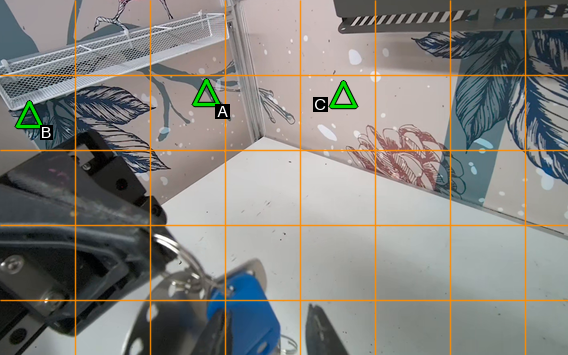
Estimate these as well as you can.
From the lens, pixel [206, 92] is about 76 cm away.
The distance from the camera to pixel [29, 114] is 50 cm.
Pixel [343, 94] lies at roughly 66 cm from the camera.
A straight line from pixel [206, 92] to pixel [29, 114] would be 40 cm long.
